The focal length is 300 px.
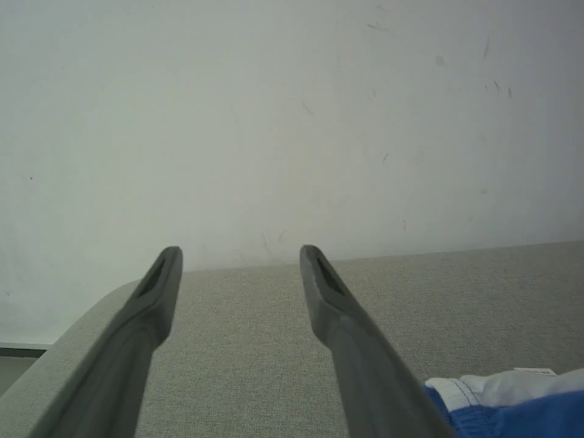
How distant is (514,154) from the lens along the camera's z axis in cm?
50.2

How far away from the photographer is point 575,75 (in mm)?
447

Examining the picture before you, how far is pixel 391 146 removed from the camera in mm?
507

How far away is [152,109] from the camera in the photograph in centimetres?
49.8

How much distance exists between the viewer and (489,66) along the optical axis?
44.8cm

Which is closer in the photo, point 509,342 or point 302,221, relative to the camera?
point 509,342

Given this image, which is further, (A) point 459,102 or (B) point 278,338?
(A) point 459,102

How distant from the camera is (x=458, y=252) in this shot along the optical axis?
0.432m

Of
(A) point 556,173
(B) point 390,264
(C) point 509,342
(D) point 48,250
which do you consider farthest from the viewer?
(D) point 48,250

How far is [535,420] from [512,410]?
0.037 feet

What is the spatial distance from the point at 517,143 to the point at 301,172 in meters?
0.336

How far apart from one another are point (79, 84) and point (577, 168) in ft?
2.787

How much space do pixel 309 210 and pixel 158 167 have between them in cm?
30.2

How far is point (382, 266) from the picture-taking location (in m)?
0.432

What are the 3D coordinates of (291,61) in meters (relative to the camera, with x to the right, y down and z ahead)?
(0.000, -0.245, 0.456)

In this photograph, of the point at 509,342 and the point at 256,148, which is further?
the point at 256,148

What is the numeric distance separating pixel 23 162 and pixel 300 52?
2.001 ft

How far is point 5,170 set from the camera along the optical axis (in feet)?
1.860

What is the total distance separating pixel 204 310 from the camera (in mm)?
399

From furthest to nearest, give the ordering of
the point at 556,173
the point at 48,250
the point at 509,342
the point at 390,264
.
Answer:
the point at 48,250, the point at 556,173, the point at 390,264, the point at 509,342

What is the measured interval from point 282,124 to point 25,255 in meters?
0.724

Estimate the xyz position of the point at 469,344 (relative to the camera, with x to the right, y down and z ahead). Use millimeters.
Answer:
(155, 110, 280)

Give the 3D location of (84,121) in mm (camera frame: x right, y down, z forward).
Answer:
(-393, -186, 514)
